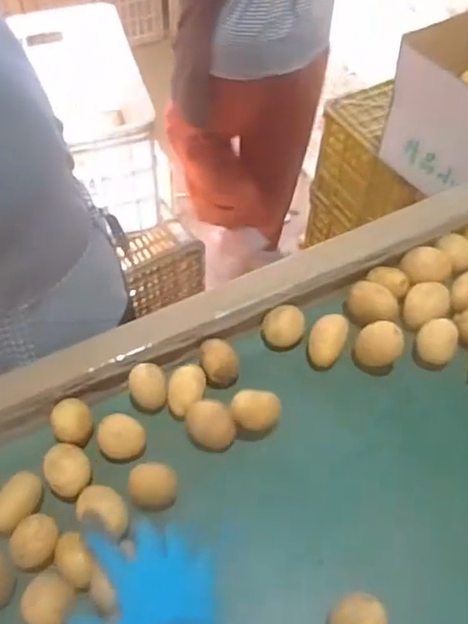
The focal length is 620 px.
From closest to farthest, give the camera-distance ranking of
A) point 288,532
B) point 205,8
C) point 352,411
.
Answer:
point 288,532 < point 352,411 < point 205,8

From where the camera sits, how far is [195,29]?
1341mm

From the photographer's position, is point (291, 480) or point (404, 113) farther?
point (404, 113)

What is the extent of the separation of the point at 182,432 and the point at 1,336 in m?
0.24

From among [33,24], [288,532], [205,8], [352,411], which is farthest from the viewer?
[33,24]

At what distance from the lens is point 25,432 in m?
0.68

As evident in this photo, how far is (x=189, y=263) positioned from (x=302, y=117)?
0.52 metres

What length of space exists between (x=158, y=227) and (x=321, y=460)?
906mm

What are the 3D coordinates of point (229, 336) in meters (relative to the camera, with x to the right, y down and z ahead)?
(-0.008, 0.029, 0.738)

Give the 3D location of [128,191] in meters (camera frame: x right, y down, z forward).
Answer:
(-0.226, -0.253, 1.301)

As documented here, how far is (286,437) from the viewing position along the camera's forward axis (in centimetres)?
67.2

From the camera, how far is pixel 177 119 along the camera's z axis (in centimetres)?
174.2

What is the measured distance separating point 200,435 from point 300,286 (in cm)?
21.9

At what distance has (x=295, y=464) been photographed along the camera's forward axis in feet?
2.17

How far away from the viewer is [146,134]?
124.3 cm

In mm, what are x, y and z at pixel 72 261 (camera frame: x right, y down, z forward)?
(-192, -59, 722)

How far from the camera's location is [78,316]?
74.5 cm

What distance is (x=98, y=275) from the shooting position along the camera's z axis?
755 millimetres

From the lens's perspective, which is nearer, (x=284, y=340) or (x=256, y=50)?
(x=284, y=340)

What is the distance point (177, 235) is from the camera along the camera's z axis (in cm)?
146.0

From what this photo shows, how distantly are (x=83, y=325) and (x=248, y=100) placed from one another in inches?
36.94

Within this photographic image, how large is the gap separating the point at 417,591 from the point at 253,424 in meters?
0.22
